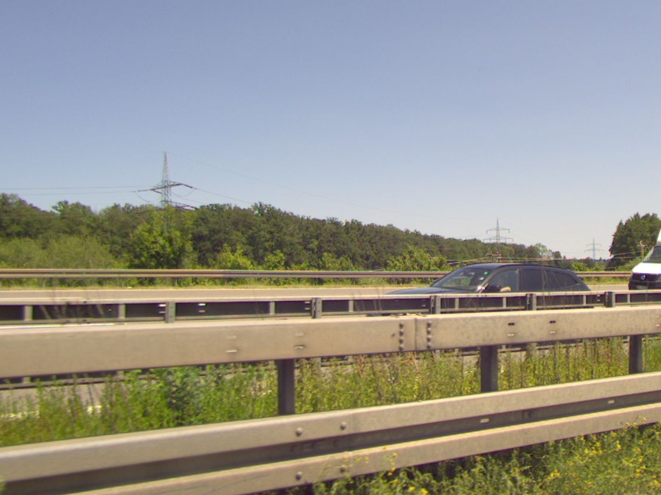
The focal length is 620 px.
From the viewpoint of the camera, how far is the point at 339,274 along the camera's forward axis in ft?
109

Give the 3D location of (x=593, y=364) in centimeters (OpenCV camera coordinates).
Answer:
(267, 114, 605)

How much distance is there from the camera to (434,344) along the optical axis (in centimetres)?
346

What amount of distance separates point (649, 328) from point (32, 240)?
97.7ft

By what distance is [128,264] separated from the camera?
25678 millimetres

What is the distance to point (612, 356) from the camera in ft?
19.1

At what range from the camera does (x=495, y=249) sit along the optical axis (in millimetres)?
77490

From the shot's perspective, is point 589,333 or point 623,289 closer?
point 589,333

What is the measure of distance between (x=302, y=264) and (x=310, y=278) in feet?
11.9

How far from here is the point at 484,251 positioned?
7763cm

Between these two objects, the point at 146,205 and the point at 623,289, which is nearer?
the point at 623,289

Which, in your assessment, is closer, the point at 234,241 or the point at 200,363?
the point at 200,363

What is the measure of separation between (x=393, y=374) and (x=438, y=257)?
33423 millimetres

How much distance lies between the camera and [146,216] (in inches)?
1183

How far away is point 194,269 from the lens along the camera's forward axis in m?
26.7

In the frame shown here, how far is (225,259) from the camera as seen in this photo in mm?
31172

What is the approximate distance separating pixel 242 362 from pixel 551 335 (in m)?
1.94

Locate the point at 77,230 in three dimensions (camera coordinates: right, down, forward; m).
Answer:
(-10.84, -0.70, 28.88)

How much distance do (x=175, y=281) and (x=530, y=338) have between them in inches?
947

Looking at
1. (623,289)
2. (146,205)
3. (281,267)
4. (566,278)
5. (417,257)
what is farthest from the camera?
(417,257)

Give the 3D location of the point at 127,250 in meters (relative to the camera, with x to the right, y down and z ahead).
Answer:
(-9.31, 0.14, 30.61)

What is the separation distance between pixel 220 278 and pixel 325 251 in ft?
27.9

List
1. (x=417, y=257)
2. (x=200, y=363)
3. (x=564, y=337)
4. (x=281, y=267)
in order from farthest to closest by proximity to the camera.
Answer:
(x=417, y=257), (x=281, y=267), (x=564, y=337), (x=200, y=363)
